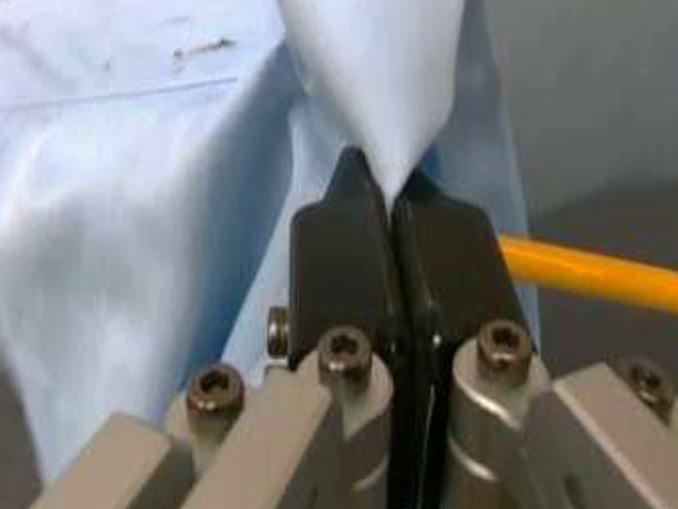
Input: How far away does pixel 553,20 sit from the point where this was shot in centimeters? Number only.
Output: 56
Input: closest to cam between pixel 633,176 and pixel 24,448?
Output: pixel 24,448
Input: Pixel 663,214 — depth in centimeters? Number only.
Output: 64
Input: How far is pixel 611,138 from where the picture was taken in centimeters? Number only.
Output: 64
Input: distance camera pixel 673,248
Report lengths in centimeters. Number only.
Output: 61
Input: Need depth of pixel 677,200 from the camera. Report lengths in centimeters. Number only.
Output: 65
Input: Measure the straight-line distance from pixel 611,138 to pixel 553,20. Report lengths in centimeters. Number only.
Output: 13
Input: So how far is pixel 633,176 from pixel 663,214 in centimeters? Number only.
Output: 4
